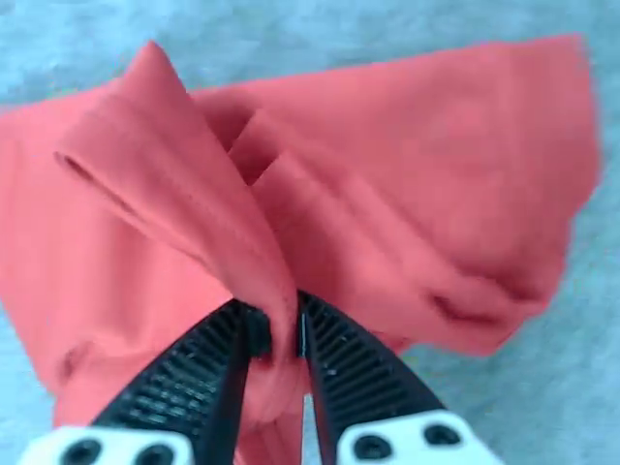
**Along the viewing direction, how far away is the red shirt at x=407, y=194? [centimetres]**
15.0 cm.

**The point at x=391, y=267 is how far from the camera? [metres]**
0.151 m.

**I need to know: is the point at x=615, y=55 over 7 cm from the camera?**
Yes.

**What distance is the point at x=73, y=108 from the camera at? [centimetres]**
14.7 cm.

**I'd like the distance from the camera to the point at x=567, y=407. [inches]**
7.9 in.

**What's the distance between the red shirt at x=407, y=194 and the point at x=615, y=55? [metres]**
0.081 m.

